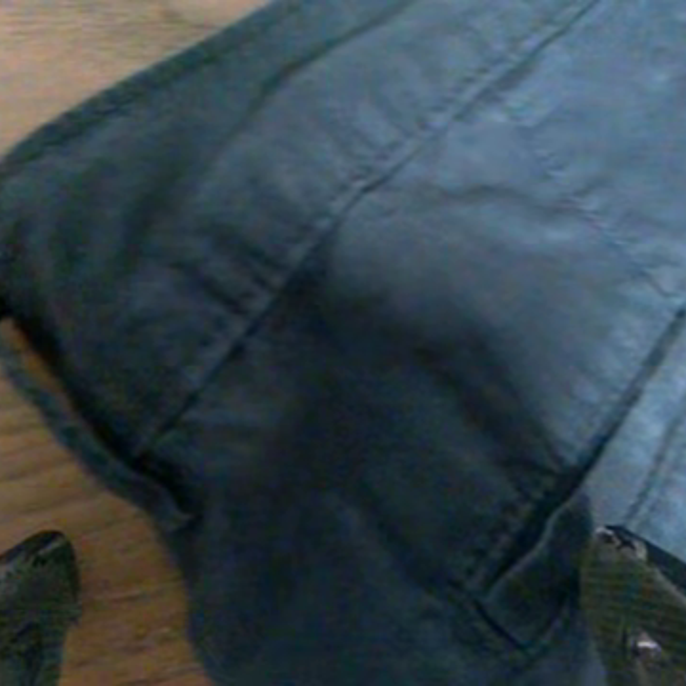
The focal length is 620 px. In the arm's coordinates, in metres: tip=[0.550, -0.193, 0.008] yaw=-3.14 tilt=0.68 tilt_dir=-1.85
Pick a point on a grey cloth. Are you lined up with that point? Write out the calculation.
Grey cloth: pixel (460, 273)
Spot straight below the gripper: (309, 551)
Gap right in the picture ≈ 0.029 m
Gap up in the picture ≈ 0.053 m
Picture right, in the arm's axes = (cos(yaw), sin(yaw)) = (cos(-3.14), sin(-3.14)) = (-1.000, -0.002)
Picture up, in the arm's axes = (-sin(yaw), cos(yaw)) = (0.002, -1.000)
Move = gap right × picture right + gap up × picture up = 0.029 × (-1.000, -0.002) + 0.053 × (0.002, -1.000) = (-0.029, -0.053) m
Goal = tip + move = (0.550, -0.193) + (-0.029, -0.053) = (0.521, -0.246) m
Length of the move = √((-0.029)² + (-0.053)²) = 0.060 m
Lined up (within 0.02 m)? 0.060 ≥ 0.02, so no
